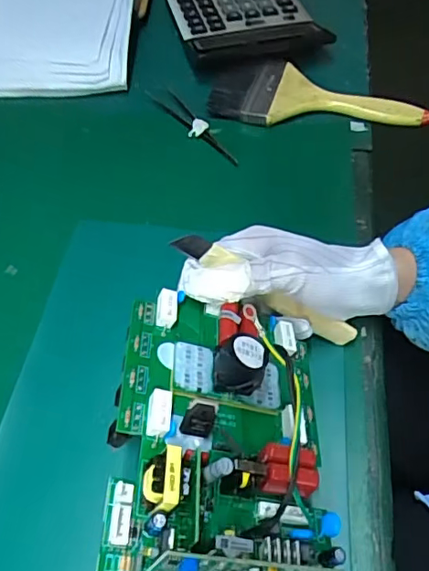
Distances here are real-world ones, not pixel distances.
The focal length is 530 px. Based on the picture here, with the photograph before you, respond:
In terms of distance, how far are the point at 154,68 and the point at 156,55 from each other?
20 millimetres

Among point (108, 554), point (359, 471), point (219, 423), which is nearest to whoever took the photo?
point (108, 554)

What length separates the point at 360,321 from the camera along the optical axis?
14.84 inches

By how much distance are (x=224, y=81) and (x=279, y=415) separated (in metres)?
0.355

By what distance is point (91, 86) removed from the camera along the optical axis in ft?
1.756

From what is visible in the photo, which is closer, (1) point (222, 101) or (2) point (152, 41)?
(1) point (222, 101)

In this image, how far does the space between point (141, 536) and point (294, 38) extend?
1.605ft

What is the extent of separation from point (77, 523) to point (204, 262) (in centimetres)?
18.7

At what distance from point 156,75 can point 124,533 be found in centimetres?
46.2

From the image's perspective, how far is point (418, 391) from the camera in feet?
1.485

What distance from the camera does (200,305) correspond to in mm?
324

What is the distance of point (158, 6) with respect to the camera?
2.024ft

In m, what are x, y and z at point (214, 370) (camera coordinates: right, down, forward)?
(0.000, 0.047, 0.295)

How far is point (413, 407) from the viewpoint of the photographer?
0.455 meters

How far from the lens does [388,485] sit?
0.322 m

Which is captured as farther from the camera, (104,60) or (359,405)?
(104,60)

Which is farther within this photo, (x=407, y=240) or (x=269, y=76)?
(x=269, y=76)

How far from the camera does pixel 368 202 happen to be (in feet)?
1.558

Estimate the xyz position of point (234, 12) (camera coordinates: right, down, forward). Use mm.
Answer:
(23, -309, 597)

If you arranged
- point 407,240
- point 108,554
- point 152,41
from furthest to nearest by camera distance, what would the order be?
point 152,41, point 407,240, point 108,554

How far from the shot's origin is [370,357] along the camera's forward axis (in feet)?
1.213

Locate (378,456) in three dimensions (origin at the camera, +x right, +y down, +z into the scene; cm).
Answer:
(10.3, 10.8, 33.2)

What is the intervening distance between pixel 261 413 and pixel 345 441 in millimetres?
67
